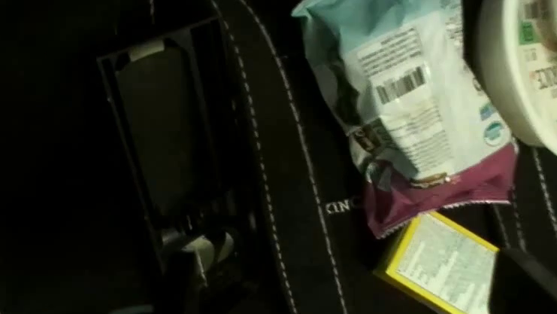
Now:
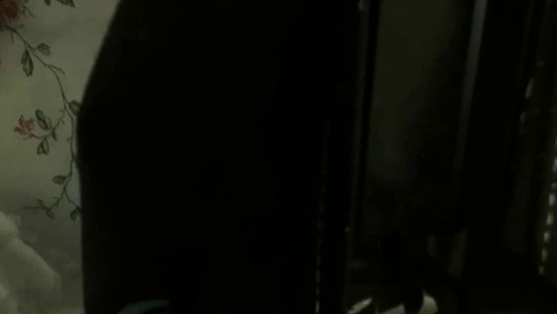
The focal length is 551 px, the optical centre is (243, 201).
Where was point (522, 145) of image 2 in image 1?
[240, 137]
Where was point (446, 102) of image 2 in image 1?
[190, 120]
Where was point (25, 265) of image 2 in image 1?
out of view
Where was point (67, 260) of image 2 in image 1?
out of view
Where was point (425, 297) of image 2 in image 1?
[222, 235]
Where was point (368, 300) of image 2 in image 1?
[183, 248]
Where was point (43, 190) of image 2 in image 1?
out of view
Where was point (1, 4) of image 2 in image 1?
out of view
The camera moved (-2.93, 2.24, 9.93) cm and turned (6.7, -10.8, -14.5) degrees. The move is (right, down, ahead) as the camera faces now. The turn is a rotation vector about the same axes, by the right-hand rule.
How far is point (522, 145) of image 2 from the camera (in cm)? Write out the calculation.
Same point in image 1: (240, 137)
Lens distortion: small
Corrected for the turn = (240, 137) rotated by (-6.7, 10.8, 14.5) degrees = (352, 215)
Disparity in x = 352 - 522 = -170 px
Pixels from centre = 352 - 243 = 109 px
Depth = (focal length * move right - pixels from centre * move ahead) / disparity = (551 * (-2.93) - 109 * 9.93) / (-170) = (-1614.43 - 1082.37) / (-170) = -2696.8 / (-170) = 15.9 cm
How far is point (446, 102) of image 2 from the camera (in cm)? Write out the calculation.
Same point in image 1: (190, 120)
Lens distortion: small
Corrected for the turn = (190, 120) rotated by (-6.7, 10.8, 14.5) degrees = (307, 187)
Disparity in x = 307 - 446 = -139 px
Pixels from centre = 307 - 243 = 64 px
Depth = (focal length * move right - pixels from centre * move ahead) / disparity = (551 * (-2.93) - 64 * 9.93) / (-139) = (-1614.43 - 635.52) / (-139) = -2249.95 / (-139) = 16.2 cm
